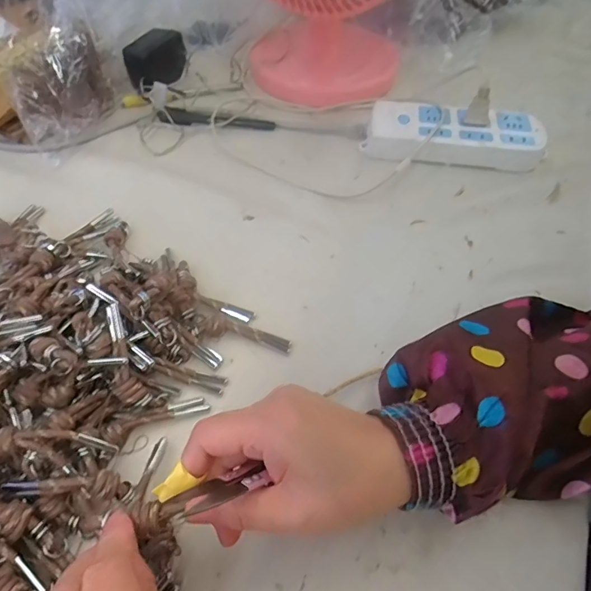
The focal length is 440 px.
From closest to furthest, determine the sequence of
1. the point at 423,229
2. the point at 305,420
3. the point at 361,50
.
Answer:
the point at 305,420 → the point at 423,229 → the point at 361,50

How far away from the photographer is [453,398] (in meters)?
0.234

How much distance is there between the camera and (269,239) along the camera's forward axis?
1.351 feet

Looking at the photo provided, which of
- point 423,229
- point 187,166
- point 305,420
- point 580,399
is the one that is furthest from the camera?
point 187,166

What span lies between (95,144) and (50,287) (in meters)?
0.220

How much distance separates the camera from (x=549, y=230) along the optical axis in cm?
41.8

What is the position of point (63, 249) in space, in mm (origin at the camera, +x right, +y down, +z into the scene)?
(-194, -38, 371)

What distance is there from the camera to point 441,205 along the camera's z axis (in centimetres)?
44.2

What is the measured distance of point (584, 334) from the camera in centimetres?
28.0

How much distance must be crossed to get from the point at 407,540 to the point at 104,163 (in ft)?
1.425

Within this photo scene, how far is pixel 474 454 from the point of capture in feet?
0.723

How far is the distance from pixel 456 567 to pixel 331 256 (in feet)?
0.817

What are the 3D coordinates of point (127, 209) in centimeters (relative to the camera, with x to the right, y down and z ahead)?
(-16.1, -8.2, 42.5)

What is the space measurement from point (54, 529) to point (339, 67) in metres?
0.614

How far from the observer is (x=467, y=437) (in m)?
0.222

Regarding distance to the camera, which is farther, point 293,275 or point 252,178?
point 252,178

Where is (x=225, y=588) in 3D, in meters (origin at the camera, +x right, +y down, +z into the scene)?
(-0.039, 0.163, 0.247)

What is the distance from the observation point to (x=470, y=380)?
23.0cm

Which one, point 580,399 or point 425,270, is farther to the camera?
point 425,270

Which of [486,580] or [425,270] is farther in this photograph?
[425,270]

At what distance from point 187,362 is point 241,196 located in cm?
19.1

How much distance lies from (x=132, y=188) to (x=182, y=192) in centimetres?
4.8

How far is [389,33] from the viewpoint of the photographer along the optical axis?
644mm
